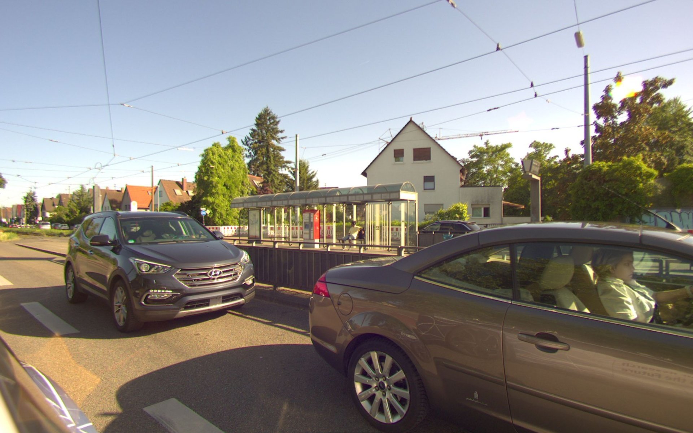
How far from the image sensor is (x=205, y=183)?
45.0m

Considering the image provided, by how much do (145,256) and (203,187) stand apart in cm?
4336

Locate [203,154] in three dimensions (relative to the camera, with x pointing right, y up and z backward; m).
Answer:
(-17.44, 7.50, -45.55)

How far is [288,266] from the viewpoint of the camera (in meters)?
6.72

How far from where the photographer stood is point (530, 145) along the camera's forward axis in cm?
4367

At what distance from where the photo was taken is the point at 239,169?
49429 mm

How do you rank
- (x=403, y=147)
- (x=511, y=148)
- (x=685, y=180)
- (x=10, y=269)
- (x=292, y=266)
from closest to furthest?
(x=292, y=266)
(x=10, y=269)
(x=685, y=180)
(x=403, y=147)
(x=511, y=148)

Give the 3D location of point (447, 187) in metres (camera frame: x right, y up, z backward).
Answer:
(10.43, 2.70, -35.28)

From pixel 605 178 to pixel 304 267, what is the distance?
19.6 m

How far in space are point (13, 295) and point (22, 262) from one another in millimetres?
9342

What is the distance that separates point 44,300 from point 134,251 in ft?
11.7

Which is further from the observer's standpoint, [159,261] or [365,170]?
[365,170]

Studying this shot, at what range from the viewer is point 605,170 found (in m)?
18.5

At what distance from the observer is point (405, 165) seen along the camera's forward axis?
36447mm

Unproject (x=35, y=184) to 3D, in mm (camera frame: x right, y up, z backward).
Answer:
(-29250, 2842, -34412)

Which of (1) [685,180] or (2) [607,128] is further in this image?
(2) [607,128]

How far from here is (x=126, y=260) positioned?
4719 mm

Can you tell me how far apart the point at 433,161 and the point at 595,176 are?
685 inches

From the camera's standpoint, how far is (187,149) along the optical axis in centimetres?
3672

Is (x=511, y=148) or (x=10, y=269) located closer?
(x=10, y=269)

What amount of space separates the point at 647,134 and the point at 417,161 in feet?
59.3

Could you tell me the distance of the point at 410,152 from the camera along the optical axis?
36308 millimetres

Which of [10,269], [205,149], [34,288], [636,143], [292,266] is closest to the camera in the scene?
[292,266]
